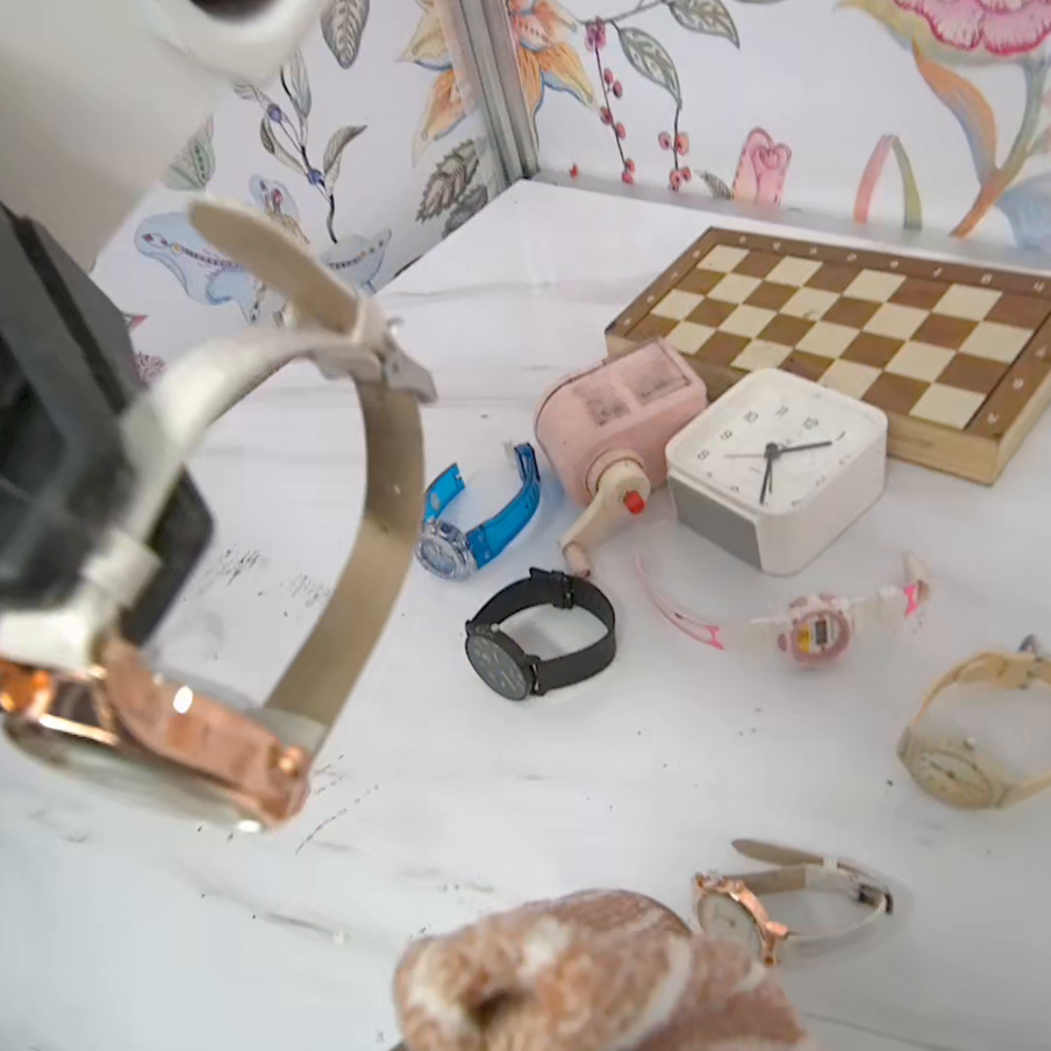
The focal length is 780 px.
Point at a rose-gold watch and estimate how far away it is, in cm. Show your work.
Pixel: (731, 912)
Edges: (694, 884), (878, 931)
Span in pixels = sqrt((878 - 694)^2 + (931 - 884)^2) = 190 px
Actual span ≈ 6.7 cm
Depth = focal length * actual span / span in pixels = 780 * 6.7 / 190 = 27.5 cm
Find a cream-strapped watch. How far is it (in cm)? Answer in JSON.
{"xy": [964, 777], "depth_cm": 29.9}
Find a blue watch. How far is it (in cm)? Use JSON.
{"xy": [452, 553], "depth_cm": 45.1}
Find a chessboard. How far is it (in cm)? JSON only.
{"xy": [949, 341], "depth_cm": 41.5}
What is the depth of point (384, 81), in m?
0.714
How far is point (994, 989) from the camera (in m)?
0.264
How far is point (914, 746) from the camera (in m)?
0.309
